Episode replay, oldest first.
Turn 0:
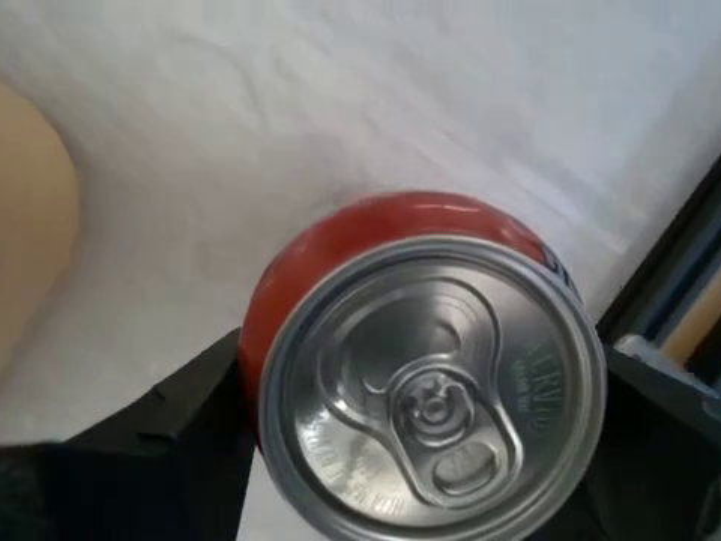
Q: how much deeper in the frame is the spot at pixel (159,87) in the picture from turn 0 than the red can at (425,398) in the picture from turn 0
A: 0.114m
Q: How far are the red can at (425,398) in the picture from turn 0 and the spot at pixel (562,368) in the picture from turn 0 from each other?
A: 0.023m
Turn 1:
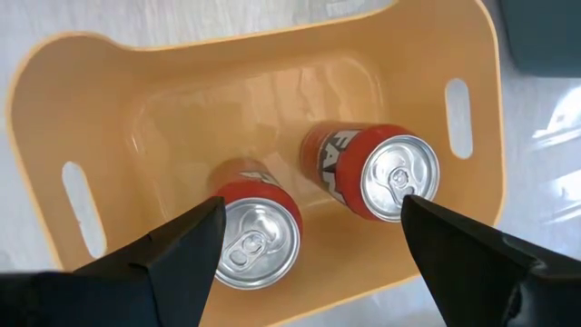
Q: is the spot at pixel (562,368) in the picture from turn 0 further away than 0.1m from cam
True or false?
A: False
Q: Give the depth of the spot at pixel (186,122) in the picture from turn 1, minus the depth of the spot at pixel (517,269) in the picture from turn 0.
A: 0.195m
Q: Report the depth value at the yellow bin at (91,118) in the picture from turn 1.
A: 0.192m
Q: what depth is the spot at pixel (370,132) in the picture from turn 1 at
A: 0.193m
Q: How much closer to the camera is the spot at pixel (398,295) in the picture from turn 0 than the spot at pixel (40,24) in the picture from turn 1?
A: 0.162m
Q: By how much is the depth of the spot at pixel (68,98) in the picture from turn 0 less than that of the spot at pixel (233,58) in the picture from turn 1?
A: 0.054m
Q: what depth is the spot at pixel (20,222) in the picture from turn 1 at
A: 0.256m
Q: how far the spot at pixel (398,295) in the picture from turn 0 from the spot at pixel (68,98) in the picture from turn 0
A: 0.180m
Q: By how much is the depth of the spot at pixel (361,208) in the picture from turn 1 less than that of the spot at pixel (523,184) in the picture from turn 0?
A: 0.030m
